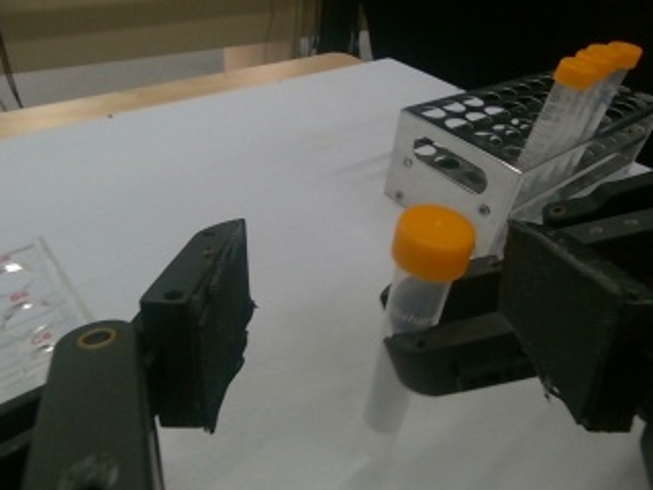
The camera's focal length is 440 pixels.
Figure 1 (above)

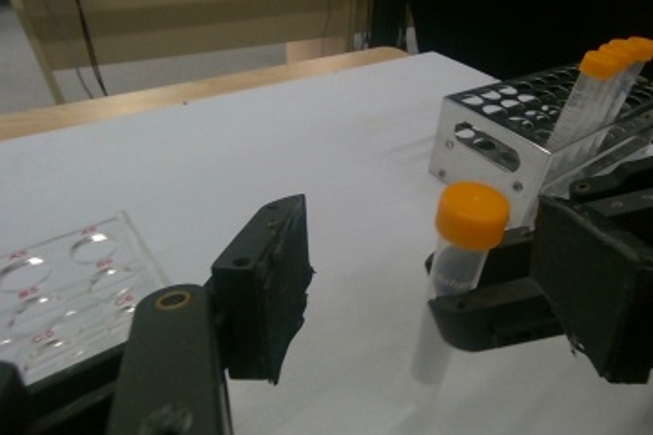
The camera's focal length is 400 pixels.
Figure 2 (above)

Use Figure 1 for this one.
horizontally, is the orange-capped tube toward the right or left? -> Right
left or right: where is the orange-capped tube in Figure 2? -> Right
